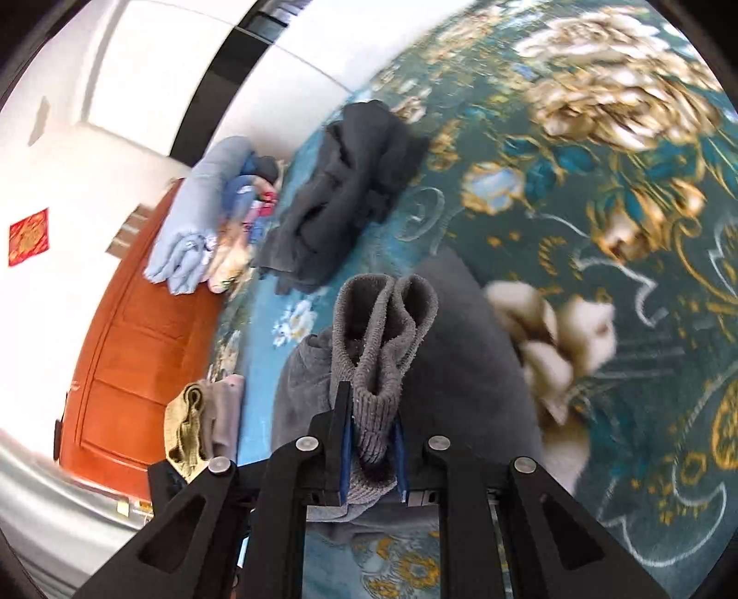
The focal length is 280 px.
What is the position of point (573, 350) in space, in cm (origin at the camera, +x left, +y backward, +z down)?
(-12.5, -13.9, 2.1)

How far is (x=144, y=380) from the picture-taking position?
85.9 cm

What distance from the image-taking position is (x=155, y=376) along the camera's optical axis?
0.904 metres

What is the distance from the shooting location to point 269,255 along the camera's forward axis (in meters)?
0.711

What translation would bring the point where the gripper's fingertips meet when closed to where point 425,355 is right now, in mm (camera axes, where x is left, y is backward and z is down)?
(-33, -39, -14)

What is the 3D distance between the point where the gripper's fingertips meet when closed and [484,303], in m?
0.108

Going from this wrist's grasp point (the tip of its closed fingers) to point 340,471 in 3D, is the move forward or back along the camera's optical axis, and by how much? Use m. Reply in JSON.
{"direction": "back", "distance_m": 0.058}

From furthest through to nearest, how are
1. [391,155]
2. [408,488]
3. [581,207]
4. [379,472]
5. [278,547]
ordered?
[391,155] > [581,207] > [379,472] > [408,488] > [278,547]

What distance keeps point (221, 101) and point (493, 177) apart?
5.964 ft

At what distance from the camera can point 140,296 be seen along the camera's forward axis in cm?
96.6

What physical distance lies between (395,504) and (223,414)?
0.488 m

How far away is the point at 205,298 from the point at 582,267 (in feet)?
4.588

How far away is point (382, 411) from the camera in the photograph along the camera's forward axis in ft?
0.301

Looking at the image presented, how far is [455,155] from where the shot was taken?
0.983ft

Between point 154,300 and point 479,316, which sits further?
point 154,300

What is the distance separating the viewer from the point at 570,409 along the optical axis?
0.128 metres

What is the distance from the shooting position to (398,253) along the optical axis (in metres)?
0.323

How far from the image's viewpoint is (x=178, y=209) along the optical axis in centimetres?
84.0

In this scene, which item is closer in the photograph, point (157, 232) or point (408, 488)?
point (408, 488)

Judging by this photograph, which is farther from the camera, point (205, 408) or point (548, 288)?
point (205, 408)

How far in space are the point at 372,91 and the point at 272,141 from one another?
36.91 inches

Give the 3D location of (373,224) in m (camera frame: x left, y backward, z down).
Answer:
(-0.007, -0.397, -0.135)

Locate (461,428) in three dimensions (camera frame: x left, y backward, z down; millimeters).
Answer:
(-50, -137, 59)

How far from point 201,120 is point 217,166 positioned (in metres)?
0.818

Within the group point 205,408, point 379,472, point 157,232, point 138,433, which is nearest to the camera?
point 379,472

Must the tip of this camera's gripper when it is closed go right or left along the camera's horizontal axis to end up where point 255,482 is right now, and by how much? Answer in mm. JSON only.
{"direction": "left", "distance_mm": 33}

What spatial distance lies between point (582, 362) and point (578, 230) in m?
0.096
